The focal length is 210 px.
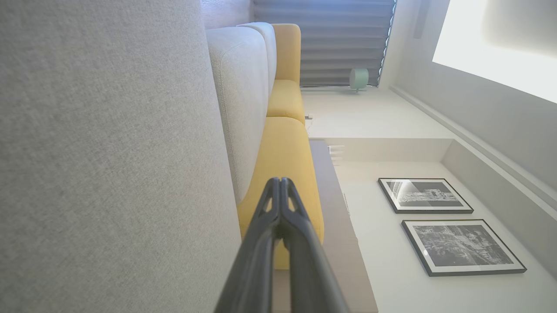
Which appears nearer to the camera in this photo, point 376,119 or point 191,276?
point 191,276

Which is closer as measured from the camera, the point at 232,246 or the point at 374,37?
the point at 232,246

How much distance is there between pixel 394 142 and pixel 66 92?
2.374 m

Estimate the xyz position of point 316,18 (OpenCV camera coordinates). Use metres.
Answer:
(0.577, -2.221, 3.165)

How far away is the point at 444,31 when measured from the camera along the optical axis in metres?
2.428

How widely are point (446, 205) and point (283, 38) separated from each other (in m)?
2.461

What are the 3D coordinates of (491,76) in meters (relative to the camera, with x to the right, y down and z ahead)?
(2.012, -0.843, 1.899)

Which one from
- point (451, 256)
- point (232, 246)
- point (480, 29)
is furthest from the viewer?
point (480, 29)

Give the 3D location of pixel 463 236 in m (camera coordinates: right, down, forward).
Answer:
(1.269, 0.487, 1.411)

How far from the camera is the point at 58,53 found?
4.47 inches

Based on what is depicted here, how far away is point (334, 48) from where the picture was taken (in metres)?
3.389

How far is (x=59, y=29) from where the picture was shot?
0.373ft

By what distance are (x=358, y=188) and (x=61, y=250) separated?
1.953 metres

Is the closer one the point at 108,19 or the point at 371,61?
the point at 108,19

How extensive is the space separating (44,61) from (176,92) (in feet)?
0.443

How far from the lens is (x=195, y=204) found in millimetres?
281

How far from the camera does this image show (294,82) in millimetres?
2703

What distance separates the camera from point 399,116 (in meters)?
2.577

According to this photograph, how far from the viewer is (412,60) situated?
307.9cm

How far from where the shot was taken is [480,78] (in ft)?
6.552

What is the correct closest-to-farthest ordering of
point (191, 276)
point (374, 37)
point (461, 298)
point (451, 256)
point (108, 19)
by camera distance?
point (108, 19)
point (191, 276)
point (461, 298)
point (451, 256)
point (374, 37)

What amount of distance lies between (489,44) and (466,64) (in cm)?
26.7

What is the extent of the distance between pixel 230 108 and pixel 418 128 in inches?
92.55
